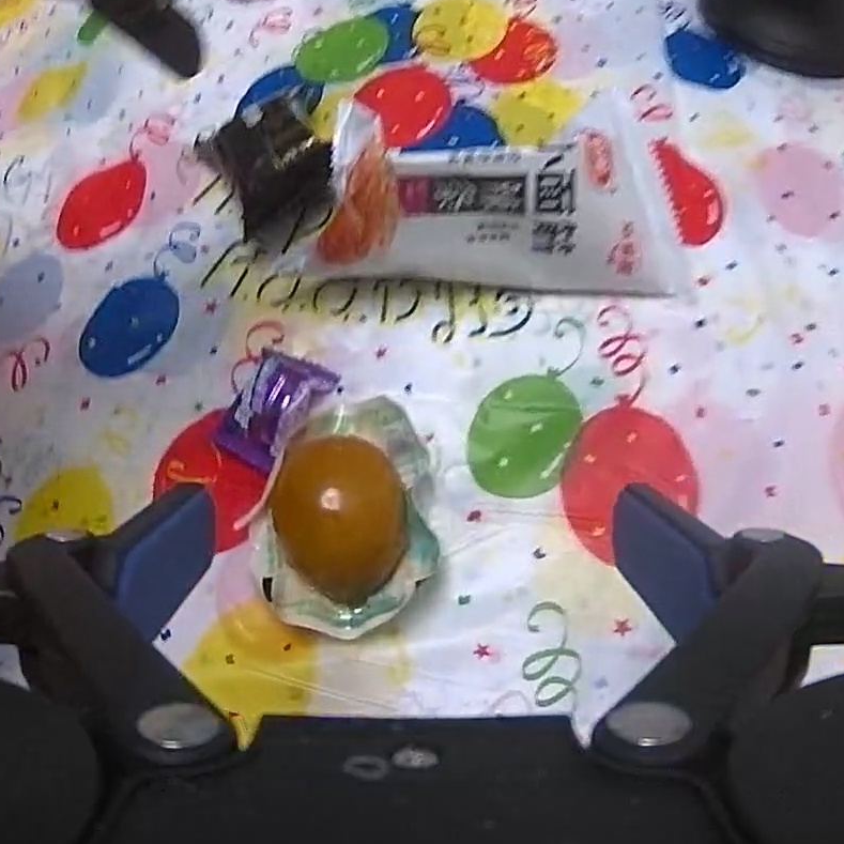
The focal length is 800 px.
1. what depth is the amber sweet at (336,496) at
Approx. 8 inches
